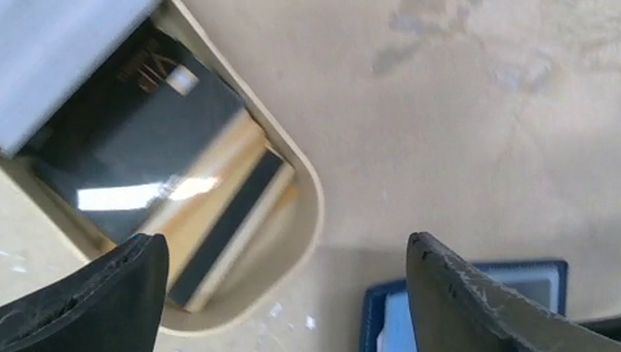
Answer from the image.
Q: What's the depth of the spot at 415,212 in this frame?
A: ~32.7 cm
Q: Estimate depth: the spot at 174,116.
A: ~26.3 cm
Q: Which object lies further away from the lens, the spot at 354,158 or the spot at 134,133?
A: the spot at 354,158
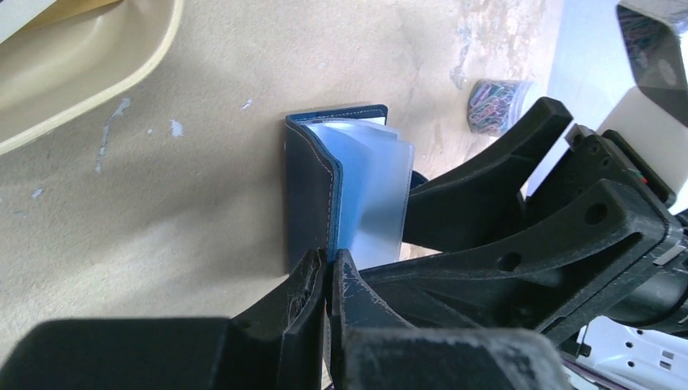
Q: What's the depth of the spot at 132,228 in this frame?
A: ~14.6 cm
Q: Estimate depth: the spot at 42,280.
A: ~12.7 cm
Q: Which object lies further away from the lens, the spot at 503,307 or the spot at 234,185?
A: the spot at 234,185
